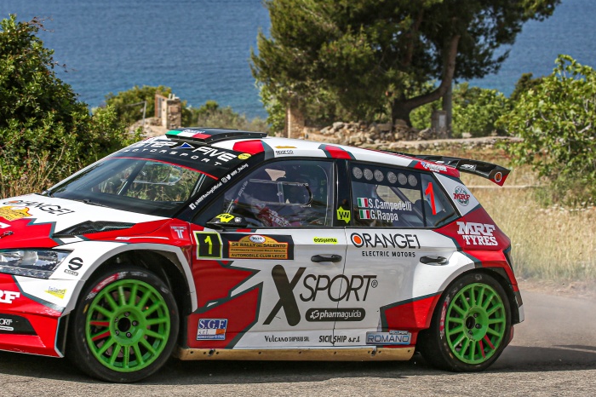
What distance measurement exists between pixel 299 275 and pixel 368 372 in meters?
1.08

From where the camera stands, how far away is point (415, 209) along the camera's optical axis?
7.68m

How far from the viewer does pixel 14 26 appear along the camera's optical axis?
34.0ft

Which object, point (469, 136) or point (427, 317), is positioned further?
point (469, 136)

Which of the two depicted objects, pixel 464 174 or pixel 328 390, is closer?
pixel 328 390

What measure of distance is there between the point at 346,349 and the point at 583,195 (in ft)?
51.4

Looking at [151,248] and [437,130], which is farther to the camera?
[437,130]

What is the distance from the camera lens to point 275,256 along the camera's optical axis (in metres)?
6.80

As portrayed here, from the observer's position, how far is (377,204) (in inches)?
293

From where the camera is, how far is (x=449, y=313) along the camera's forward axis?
302 inches

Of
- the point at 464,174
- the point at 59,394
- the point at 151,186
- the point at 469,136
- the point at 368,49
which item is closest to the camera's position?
the point at 59,394

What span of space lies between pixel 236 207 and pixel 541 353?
3691 millimetres

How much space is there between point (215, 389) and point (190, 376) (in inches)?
17.8

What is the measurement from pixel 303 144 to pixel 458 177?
1472mm

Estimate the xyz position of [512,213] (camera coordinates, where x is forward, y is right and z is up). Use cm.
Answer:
(1776, 380, -26)

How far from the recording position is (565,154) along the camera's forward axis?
2247 cm

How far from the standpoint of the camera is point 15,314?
5.93 metres

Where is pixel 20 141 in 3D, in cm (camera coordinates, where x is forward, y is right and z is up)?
(991, -283, 58)

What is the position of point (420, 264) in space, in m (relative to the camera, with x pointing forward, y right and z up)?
(7.50, 0.92, -0.50)

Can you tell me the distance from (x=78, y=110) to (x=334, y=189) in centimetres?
438

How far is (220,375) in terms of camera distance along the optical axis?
693 centimetres

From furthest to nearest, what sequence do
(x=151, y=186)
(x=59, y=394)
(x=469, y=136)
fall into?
1. (x=469, y=136)
2. (x=151, y=186)
3. (x=59, y=394)

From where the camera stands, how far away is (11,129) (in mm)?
9912
